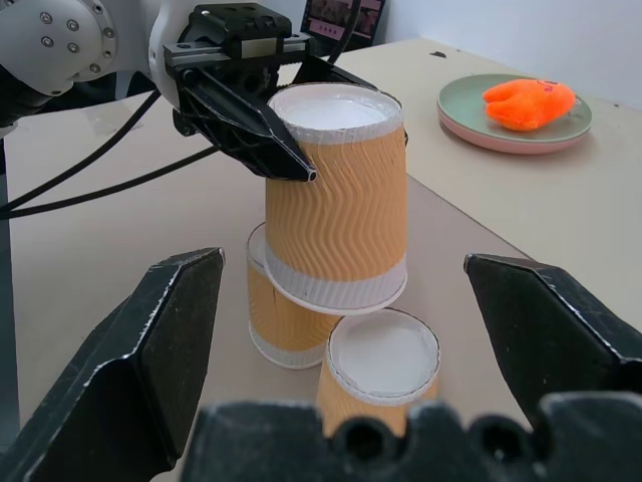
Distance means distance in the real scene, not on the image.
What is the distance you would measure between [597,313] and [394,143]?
10.9 centimetres

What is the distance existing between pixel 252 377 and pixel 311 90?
18.5cm

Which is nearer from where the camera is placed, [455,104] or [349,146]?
[349,146]

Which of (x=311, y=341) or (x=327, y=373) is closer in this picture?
(x=327, y=373)

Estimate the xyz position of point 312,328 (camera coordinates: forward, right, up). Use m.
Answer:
(0.250, -0.003, -0.057)

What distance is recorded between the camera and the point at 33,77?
211 millimetres

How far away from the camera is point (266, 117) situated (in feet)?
0.48

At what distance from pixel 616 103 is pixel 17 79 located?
0.74 metres

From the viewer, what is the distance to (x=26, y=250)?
1.165 ft

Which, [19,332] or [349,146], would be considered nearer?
[349,146]

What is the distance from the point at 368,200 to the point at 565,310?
9.9 cm

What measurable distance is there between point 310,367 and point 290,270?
110 mm

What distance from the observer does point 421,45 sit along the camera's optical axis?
849 millimetres

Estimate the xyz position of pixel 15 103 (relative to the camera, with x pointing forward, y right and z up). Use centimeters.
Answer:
(22.3, -16.9, 7.4)

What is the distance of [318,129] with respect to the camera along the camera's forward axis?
0.14 metres

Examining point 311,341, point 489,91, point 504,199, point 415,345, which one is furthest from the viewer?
point 489,91

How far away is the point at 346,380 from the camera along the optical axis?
0.572 ft

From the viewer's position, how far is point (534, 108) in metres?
0.48

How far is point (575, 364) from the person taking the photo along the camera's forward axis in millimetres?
64

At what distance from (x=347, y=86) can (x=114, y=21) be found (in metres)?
0.13

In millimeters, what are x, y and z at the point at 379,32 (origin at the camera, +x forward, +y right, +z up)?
(979, 154, 500)

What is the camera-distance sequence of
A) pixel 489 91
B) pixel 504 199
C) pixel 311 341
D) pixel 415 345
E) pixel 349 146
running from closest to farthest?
1. pixel 349 146
2. pixel 415 345
3. pixel 311 341
4. pixel 504 199
5. pixel 489 91

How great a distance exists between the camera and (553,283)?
0.233ft
